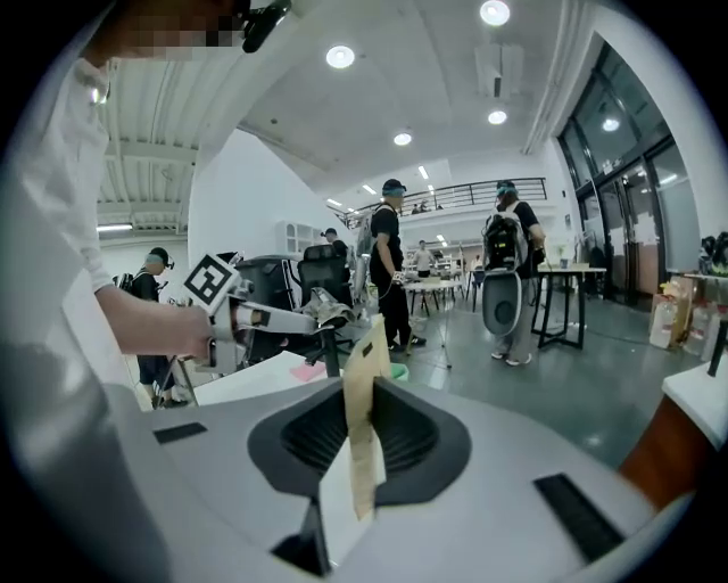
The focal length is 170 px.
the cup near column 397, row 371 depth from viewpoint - 38.3cm
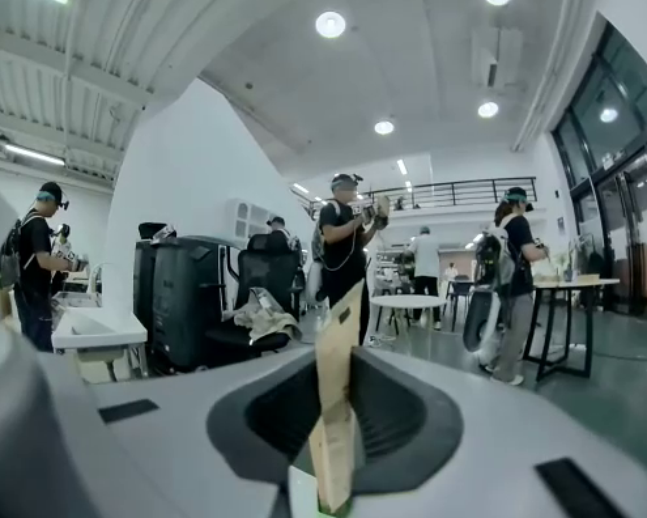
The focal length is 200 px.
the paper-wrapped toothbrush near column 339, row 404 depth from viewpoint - 10.3cm
